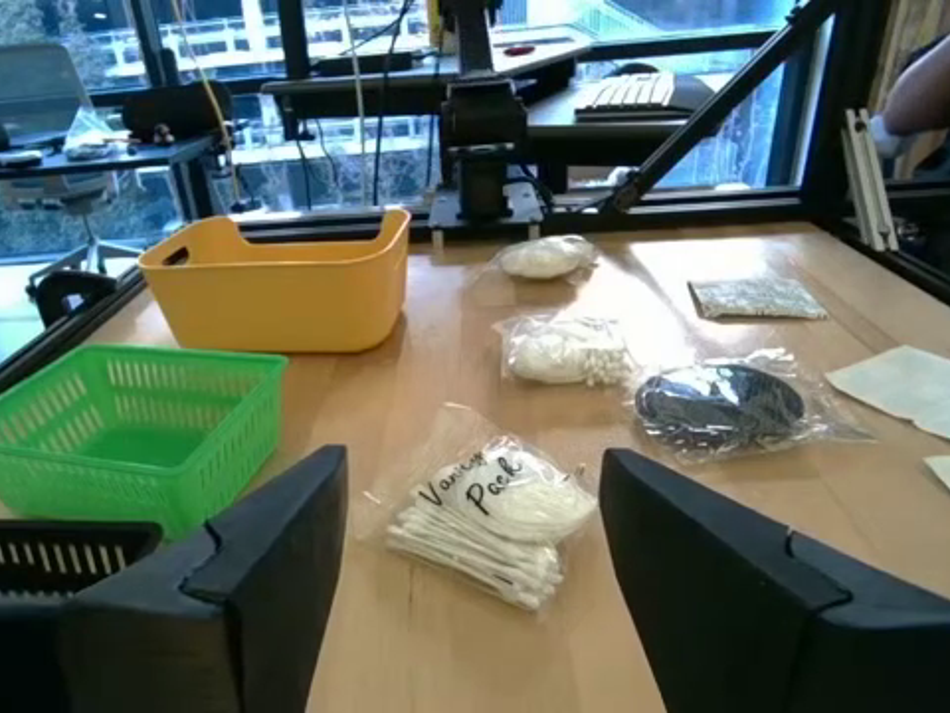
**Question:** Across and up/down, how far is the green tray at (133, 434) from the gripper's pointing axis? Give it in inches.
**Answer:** left: 7.6 / down: 5.1

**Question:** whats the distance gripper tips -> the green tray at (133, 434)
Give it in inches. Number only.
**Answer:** 14.3

